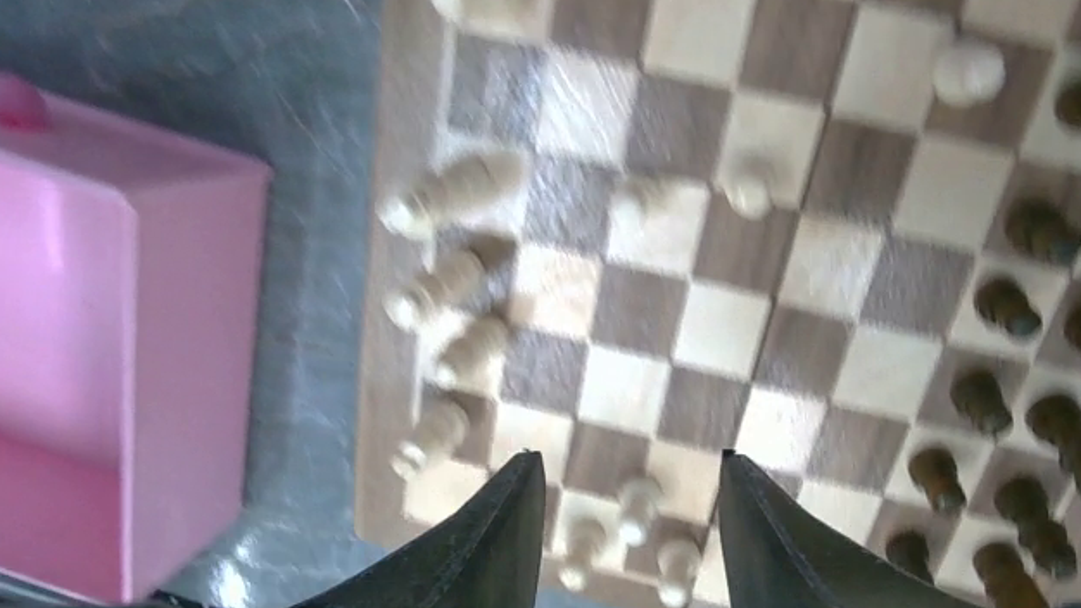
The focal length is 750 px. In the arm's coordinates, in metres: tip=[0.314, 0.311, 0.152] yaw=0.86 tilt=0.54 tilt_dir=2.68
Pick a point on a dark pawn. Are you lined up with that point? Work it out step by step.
Dark pawn: pixel (1043, 235)
Where the gripper would land: (681, 317)
Error right in the picture ≈ 0.105 m
Error up in the picture ≈ 0.034 m
Picture right, in the arm's axes = (cos(yaw), sin(yaw)) = (cos(0.86), sin(0.86)) = (0.652, 0.758)
Picture up, in the arm's axes = (-sin(yaw), cos(yaw)) = (-0.758, 0.652)
Move = error right × picture right + error up × picture up = 0.105 × (0.652, 0.758) + 0.034 × (-0.758, 0.652) = (0.043, 0.102) m
Target = tip + move = (0.314, 0.311) + (0.043, 0.102) = (0.357, 0.413) m
Distance to move = √(0.043² + 0.102²) = 0.111 m
Lined up (within 0.02 m)? 0.111 ≥ 0.02, so no
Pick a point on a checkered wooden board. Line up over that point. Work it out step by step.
Checkered wooden board: pixel (769, 337)
Where the gripper would land: (681, 317)
Error right in the picture ≈ 0.030 m
Error up in the picture ≈ -0.006 m
Picture right, in the arm's axes = (cos(yaw), sin(yaw)) = (cos(0.86), sin(0.86)) = (0.652, 0.758)
Picture up, in the arm's axes = (-sin(yaw), cos(yaw)) = (-0.758, 0.652)
Move = error right × picture right + error up × picture up = 0.030 × (0.652, 0.758) + (-0.006) × (-0.758, 0.652) = (0.024, 0.019) m
Target = tip + move = (0.314, 0.311) + (0.024, 0.019) = (0.338, 0.330) m
Distance to move = √(0.024² + 0.019²) = 0.031 m
Lined up already (within 0.02 m)? 0.031 ≥ 0.02, so no
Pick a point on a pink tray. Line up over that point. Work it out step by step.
Pink tray: pixel (87, 218)
Where the gripper would land: (681, 317)
Error right in the picture ≈ -0.242 m
Error up in the picture ≈ 0.028 m
Picture right, in the arm's axes = (cos(yaw), sin(yaw)) = (cos(0.86), sin(0.86)) = (0.652, 0.758)
Picture up, in the arm's axes = (-sin(yaw), cos(yaw)) = (-0.758, 0.652)
Move = error right × picture right + error up × picture up = -0.242 × (0.652, 0.758) + 0.028 × (-0.758, 0.652) = (-0.179, -0.165) m
Target = tip + move = (0.314, 0.311) + (-0.179, -0.165) = (0.135, 0.146) m
Distance to move = √((-0.179)² + (-0.165)²) = 0.243 m
Lined up already (within 0.02 m)? 0.243 ≥ 0.02, so no
